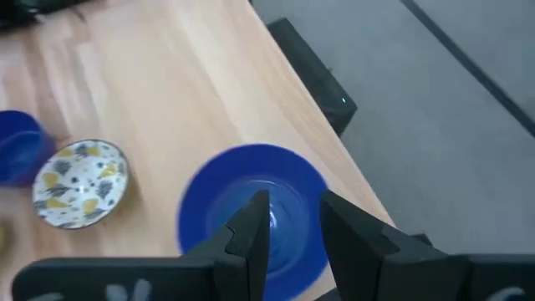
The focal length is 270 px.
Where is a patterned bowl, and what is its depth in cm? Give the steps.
Pixel: (80, 183)
Edges: (57, 152), (103, 216)
Size in the image = √((103 - 57)² + (216 - 152)²) = 79 px
Actual size ≈ 10.7 cm
Depth = focal length × actual size / size in the image = 270 × 10.7 / 79 = 36.6 cm
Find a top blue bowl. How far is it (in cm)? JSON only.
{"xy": [253, 167], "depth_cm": 22.4}
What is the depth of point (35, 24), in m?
0.52
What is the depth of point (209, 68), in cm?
30.9
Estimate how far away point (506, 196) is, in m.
1.29
